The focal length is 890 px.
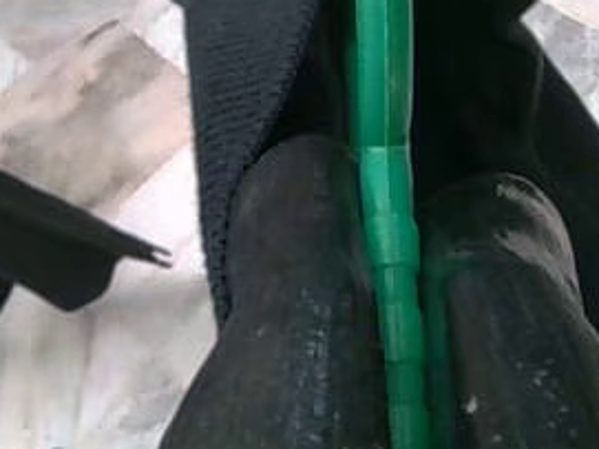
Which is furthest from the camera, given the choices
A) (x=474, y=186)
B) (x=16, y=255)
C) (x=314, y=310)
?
(x=16, y=255)

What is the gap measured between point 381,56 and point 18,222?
85.2cm

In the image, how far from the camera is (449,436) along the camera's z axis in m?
0.064

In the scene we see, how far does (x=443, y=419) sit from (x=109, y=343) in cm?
105.2

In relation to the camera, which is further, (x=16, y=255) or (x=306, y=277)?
(x=16, y=255)

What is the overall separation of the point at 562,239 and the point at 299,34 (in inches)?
1.51

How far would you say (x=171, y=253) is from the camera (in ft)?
3.548

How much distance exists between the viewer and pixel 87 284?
98.8 cm

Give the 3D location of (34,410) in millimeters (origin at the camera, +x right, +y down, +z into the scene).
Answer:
(-326, 228, 1103)

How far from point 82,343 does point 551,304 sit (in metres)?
1.081

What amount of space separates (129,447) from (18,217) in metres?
0.306

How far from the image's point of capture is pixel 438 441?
0.213ft

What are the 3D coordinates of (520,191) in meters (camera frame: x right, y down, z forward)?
(0.022, -0.003, 0.089)

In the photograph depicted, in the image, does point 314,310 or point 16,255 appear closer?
point 314,310

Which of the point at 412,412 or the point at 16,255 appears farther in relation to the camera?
the point at 16,255

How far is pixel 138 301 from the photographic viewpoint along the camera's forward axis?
1.081 metres

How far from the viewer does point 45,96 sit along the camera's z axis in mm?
1291

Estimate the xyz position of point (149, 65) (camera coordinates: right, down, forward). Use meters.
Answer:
(-0.206, -0.218, 1.212)

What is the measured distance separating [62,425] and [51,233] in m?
0.275

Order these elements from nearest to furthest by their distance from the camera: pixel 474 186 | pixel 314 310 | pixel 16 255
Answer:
pixel 314 310 < pixel 474 186 < pixel 16 255

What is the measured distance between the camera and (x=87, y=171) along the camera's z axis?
47.18 inches

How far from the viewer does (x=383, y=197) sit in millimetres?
84

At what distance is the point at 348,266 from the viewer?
0.238ft
